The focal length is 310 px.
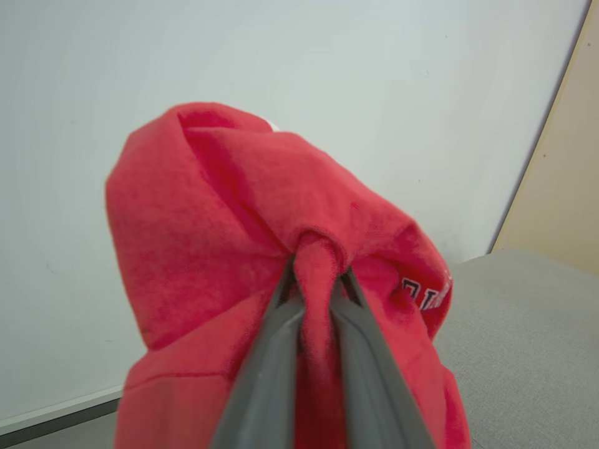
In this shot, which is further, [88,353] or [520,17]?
[520,17]

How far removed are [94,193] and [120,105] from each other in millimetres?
144

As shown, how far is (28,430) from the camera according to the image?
53.5 centimetres

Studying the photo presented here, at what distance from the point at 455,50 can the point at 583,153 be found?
639mm

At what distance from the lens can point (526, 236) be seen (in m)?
1.24

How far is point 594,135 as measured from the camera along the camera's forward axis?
3.231 ft

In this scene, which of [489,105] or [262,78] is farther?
[489,105]

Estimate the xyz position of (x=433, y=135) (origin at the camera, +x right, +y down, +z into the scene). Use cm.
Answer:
(42.0, -27.9, 94.1)

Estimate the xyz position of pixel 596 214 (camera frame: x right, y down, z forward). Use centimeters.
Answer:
(107.7, -3.7, 102.9)

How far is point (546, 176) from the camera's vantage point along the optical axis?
45.91 inches

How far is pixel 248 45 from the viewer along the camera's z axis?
1.816ft

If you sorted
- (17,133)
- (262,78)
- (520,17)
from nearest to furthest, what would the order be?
(17,133) → (262,78) → (520,17)

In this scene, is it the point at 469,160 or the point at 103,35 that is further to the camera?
the point at 469,160

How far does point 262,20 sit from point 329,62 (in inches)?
6.62

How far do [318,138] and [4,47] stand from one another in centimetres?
53.1

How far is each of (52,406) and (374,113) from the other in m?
0.94

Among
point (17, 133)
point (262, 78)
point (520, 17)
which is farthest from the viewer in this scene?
point (520, 17)

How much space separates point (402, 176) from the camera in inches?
36.50

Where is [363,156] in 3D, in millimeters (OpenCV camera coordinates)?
(171, -179, 810)

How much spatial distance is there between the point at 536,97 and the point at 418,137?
2.518 feet

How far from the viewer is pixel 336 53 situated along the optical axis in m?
0.66

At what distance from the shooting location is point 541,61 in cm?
108.5

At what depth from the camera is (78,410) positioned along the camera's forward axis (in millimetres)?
584
